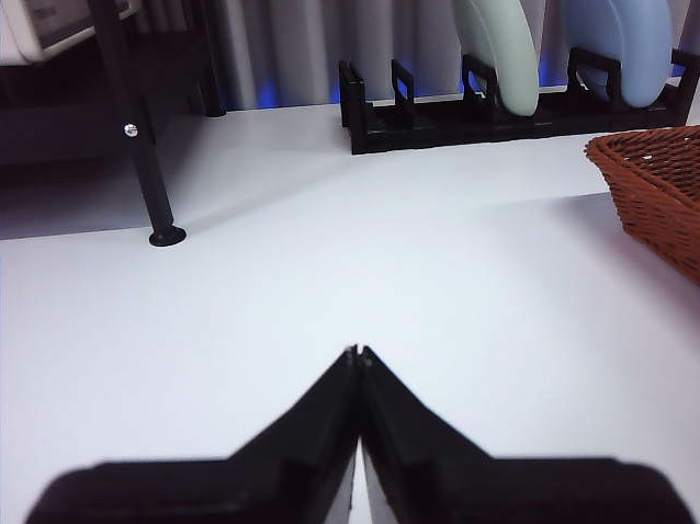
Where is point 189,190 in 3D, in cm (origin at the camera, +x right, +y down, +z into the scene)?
(-15.9, -7.1, 49.7)

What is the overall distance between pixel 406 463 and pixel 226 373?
22.5 centimetres

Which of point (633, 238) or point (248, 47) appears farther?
point (248, 47)

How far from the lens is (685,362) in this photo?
27.0 centimetres

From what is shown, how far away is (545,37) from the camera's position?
29.86 inches

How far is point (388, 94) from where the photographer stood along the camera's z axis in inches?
30.08

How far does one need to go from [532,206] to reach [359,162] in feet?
0.630

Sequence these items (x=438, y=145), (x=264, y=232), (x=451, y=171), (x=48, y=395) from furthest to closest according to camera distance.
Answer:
(x=438, y=145) > (x=451, y=171) > (x=264, y=232) > (x=48, y=395)

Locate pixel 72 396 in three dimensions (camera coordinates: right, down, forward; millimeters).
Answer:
(-150, 73, 273)

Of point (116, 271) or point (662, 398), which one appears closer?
point (662, 398)

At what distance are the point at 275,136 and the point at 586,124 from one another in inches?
14.58

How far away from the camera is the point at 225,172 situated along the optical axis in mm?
532

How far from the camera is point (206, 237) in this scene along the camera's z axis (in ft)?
1.365

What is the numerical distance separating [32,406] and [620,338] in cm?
32.9

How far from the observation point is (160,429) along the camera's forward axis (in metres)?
0.252

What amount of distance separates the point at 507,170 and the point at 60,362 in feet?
1.367

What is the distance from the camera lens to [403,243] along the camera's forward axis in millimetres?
391

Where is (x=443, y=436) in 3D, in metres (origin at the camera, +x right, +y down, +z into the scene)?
(0.016, 0.030, 0.084)

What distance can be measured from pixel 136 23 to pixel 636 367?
71.7 centimetres

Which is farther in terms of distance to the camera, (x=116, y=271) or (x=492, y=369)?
(x=116, y=271)

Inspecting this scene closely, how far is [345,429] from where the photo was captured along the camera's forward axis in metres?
0.101

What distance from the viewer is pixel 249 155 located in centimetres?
57.4

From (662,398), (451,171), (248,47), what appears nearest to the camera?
(662,398)
